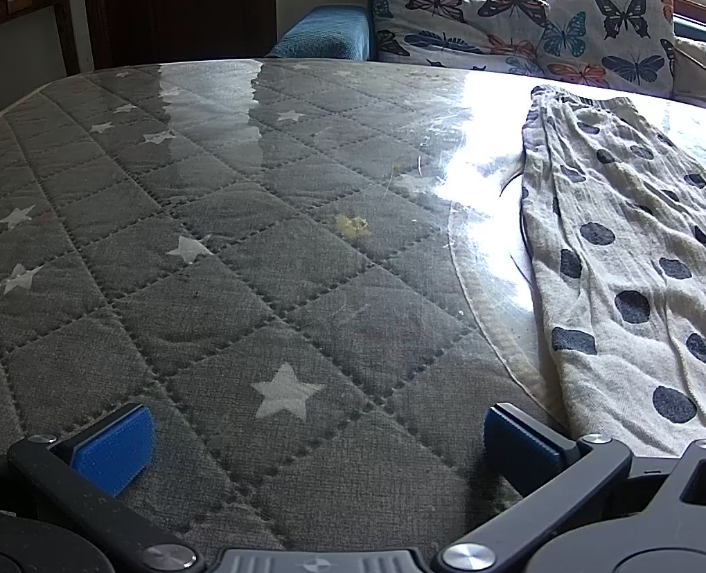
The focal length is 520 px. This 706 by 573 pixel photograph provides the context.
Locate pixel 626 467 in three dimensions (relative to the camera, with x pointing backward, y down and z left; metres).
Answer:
(-0.084, 0.034, -0.053)

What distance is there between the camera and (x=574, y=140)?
14.20 inches

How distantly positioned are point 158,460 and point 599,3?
198.1 cm

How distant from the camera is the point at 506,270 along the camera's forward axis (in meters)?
0.24

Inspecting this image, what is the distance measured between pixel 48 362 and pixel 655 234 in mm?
319

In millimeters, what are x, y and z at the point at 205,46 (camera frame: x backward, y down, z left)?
(-2090, -1096, 657)

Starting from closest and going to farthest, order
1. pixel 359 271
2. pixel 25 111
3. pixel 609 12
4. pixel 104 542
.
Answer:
1. pixel 104 542
2. pixel 359 271
3. pixel 25 111
4. pixel 609 12

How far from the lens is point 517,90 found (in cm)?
47.9

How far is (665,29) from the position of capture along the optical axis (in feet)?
4.91

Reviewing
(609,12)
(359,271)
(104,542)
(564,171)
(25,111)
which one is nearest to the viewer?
(104,542)

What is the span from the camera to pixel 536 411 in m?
0.17

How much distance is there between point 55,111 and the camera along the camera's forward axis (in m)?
0.42

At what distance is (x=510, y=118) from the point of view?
40.5 centimetres

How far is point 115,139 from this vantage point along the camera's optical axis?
1.163ft

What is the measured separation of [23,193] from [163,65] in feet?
1.01

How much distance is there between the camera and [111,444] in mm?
113

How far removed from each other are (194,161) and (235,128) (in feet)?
0.20

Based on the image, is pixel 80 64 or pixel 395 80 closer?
pixel 395 80

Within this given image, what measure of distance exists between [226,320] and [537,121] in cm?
29.5

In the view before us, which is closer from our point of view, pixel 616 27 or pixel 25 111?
pixel 25 111

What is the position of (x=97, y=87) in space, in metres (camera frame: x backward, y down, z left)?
(-0.475, -0.216, 0.272)

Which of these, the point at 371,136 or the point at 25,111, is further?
the point at 25,111
